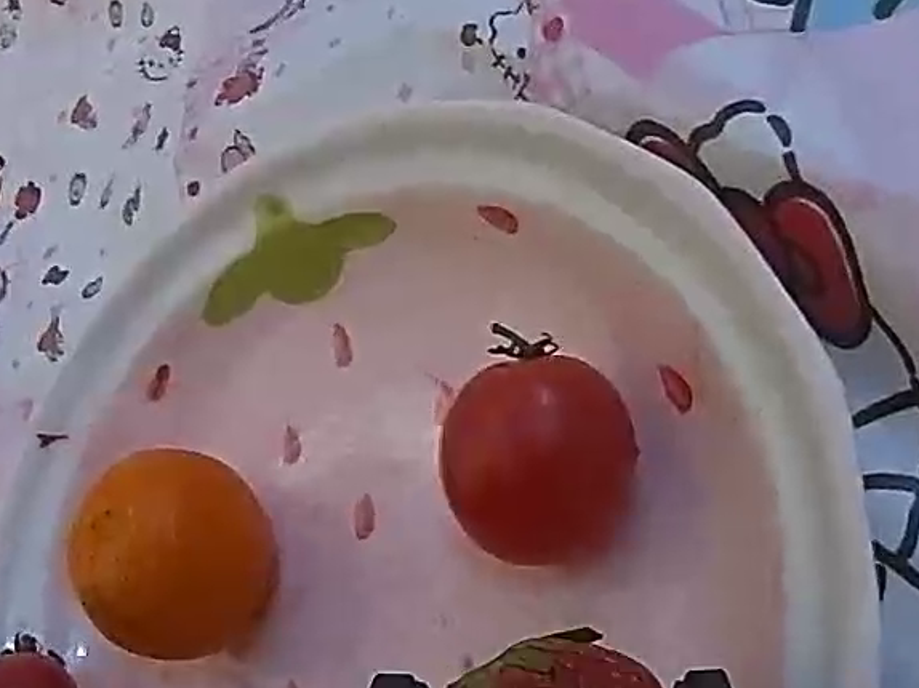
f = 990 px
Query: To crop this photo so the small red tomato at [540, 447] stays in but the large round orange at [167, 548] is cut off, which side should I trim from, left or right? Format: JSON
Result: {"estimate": "left"}
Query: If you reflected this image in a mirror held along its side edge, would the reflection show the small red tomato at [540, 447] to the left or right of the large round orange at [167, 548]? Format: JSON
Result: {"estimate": "left"}
